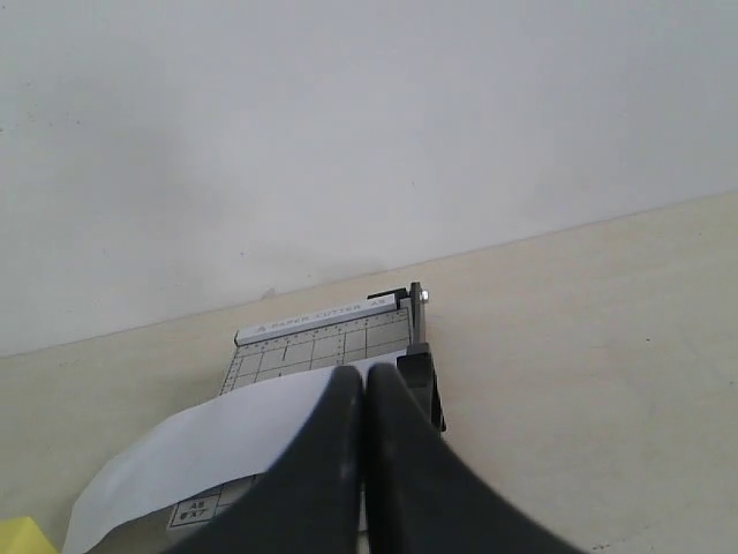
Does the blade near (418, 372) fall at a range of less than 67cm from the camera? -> Yes.
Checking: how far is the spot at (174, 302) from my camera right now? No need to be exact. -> 73cm.
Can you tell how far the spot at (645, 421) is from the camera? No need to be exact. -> 39cm.
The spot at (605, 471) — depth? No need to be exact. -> 37cm.
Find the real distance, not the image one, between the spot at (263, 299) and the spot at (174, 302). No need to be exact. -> 12cm.
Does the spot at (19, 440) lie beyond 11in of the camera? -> Yes.
